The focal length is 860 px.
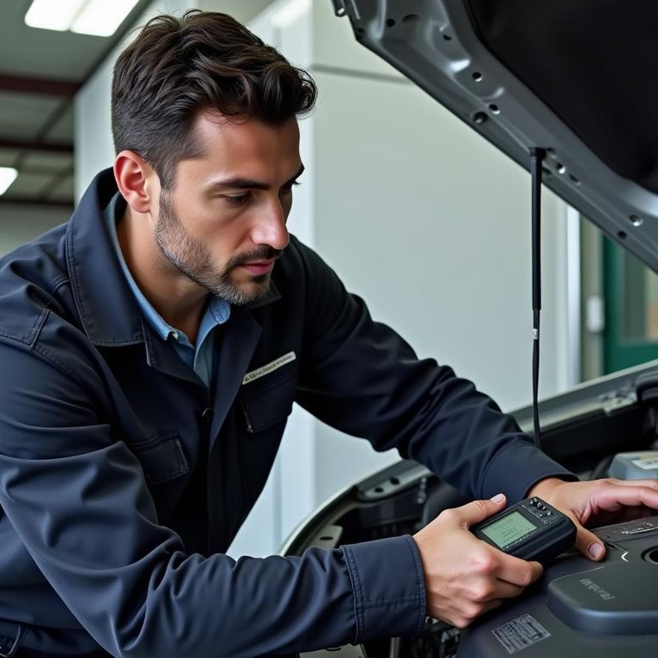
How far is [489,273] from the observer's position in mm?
3351

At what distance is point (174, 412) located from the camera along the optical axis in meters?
1.08

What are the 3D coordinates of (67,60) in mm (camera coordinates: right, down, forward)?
(-1645, -1685, 5498)

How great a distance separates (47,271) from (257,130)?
303mm

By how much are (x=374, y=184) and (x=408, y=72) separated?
201 cm

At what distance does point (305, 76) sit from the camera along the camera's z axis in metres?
1.22

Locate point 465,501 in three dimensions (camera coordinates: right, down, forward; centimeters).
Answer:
(21, 26, 130)

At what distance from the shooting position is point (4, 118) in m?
6.86

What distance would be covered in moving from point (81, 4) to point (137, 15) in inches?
13.2

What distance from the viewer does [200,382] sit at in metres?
1.08

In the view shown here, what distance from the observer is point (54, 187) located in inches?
354

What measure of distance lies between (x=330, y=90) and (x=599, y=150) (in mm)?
2026

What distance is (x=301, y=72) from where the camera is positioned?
3.89 feet

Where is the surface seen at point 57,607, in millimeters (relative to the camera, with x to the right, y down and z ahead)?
(-328, 336, 1027)

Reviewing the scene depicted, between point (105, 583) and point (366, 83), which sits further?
point (366, 83)

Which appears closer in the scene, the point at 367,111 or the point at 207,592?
the point at 207,592

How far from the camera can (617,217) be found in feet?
4.34

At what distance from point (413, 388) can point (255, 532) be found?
2.24 m

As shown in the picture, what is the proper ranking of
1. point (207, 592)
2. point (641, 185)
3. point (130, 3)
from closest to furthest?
1. point (207, 592)
2. point (641, 185)
3. point (130, 3)

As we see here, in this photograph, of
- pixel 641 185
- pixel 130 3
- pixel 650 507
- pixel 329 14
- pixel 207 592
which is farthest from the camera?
pixel 130 3

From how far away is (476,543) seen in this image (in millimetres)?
795

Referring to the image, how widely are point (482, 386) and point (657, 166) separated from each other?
86.4 inches
